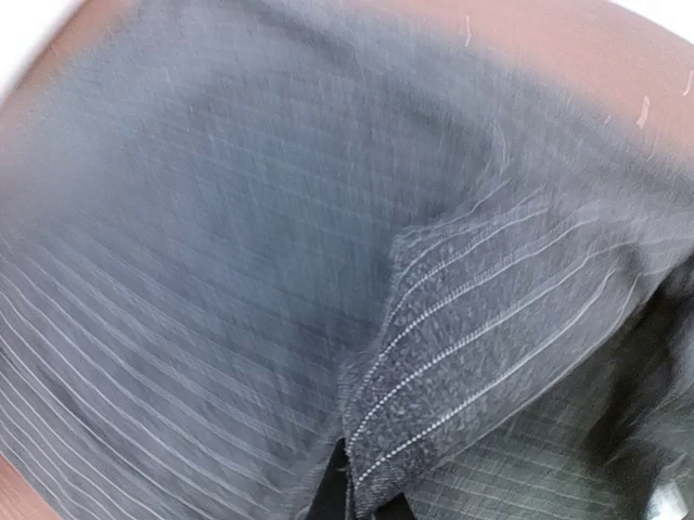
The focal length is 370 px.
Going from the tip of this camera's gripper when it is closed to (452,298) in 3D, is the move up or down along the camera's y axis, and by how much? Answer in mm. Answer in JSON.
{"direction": "up", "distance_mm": 37}

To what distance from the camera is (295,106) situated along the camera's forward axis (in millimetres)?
196

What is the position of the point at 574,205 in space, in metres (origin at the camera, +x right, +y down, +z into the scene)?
(0.117, -0.028, 0.169)

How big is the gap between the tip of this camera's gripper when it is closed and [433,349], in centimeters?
5.8

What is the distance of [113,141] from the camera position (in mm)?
204

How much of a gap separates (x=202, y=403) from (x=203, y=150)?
0.14 meters

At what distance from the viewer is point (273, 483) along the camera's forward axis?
146mm

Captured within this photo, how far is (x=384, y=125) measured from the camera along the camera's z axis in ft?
0.62

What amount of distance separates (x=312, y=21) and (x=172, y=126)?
0.406ft

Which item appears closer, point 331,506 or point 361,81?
point 331,506

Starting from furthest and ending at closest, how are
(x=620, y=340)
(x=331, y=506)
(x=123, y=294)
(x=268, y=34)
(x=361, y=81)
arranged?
(x=268, y=34) → (x=361, y=81) → (x=123, y=294) → (x=620, y=340) → (x=331, y=506)

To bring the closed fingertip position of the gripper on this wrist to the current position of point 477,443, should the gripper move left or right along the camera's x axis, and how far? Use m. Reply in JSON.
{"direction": "right", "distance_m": 0.054}

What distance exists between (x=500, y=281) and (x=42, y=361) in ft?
0.88

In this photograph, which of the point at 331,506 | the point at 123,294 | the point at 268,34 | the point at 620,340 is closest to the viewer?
the point at 331,506

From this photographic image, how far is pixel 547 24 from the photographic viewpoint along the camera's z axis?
0.21m

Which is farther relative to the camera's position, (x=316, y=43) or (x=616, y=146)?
(x=316, y=43)

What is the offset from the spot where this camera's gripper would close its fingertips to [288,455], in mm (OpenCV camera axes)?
(-31, 35, 57)

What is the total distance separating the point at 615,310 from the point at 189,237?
0.22 meters

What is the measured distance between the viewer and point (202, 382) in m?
0.16

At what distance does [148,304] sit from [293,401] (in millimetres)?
92

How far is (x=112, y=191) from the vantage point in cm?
19.3

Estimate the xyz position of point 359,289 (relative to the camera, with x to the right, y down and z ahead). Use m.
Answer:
(0.003, 0.014, 0.167)

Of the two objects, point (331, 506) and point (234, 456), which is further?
point (234, 456)

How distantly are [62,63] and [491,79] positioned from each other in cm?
39.2

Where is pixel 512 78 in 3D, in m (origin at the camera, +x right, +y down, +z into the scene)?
(0.102, -0.114, 0.200)

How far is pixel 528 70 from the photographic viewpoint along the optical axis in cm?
20.1

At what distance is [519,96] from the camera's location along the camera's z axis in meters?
0.20
